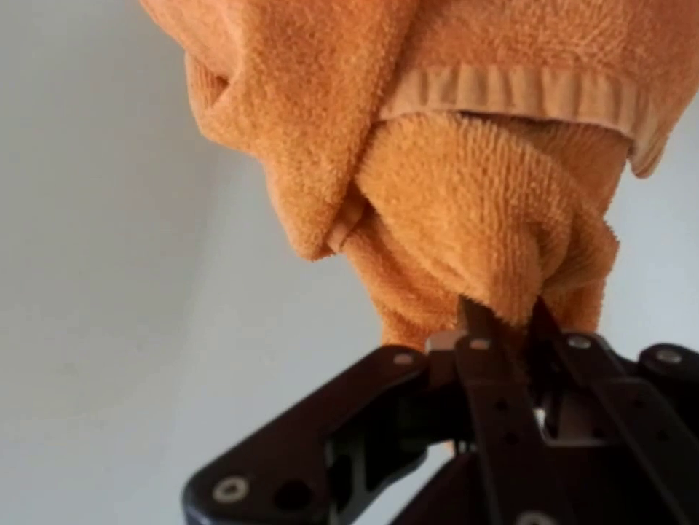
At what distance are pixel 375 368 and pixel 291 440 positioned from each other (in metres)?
0.03

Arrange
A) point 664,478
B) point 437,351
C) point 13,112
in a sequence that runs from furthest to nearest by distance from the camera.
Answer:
point 13,112 → point 437,351 → point 664,478

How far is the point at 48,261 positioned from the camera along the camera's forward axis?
0.61 m

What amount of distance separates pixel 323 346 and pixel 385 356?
0.59 metres

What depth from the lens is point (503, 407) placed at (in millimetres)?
93

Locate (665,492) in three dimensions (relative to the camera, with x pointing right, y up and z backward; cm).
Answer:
(4.4, -3.2, -7.0)

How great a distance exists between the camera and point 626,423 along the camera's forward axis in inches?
3.44

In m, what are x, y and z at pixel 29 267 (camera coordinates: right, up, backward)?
(-0.343, -0.005, -0.610)

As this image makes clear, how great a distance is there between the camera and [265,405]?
0.70 m

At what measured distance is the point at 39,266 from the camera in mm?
612

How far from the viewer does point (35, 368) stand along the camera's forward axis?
2.082 ft

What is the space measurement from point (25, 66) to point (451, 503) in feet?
2.08

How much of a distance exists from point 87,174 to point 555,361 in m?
0.60

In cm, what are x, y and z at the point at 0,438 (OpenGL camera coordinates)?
(-39.5, -20.0, -64.5)

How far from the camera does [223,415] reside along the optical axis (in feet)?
2.29

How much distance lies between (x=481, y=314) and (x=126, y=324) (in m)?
0.59

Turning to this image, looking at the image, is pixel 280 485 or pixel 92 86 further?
pixel 92 86

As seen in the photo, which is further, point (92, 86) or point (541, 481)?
point (92, 86)

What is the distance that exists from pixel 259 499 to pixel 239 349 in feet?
2.02

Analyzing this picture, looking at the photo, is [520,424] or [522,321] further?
[522,321]

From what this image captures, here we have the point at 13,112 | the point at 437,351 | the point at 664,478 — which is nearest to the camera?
the point at 664,478

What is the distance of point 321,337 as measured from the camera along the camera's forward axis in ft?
2.28

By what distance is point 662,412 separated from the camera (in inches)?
3.52
